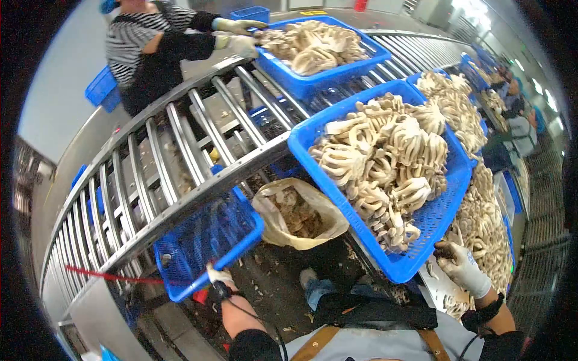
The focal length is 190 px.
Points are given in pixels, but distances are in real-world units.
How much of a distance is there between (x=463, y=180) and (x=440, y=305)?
1.786ft

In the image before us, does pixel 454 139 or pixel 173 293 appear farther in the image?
pixel 173 293

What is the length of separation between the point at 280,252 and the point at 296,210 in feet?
1.612

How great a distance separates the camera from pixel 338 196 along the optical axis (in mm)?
391

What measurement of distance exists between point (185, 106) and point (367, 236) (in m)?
1.255

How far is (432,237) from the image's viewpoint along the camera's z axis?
40.4cm

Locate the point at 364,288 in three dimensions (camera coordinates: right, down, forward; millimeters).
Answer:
(498, 733, 1109)

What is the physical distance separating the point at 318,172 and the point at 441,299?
0.787 m

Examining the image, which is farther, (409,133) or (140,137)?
(140,137)

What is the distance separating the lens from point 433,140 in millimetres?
423

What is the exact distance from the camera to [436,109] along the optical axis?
46.0 cm

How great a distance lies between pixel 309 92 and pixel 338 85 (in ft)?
0.571

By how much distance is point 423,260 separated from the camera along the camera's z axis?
1.229 ft

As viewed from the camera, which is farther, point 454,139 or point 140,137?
point 140,137

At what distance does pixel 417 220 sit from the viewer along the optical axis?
0.545 metres

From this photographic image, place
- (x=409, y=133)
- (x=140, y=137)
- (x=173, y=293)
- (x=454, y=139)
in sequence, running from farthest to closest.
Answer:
(x=140, y=137), (x=173, y=293), (x=454, y=139), (x=409, y=133)

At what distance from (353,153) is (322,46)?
47.2cm

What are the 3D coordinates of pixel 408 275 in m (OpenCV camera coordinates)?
(0.279, 0.219, 0.354)

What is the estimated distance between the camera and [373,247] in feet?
1.219

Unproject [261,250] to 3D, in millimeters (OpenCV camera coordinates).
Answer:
(-237, 461, 1252)

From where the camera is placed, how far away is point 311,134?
456 millimetres

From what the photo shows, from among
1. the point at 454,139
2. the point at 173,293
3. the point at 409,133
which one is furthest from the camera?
the point at 173,293

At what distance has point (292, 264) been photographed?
4.052 ft
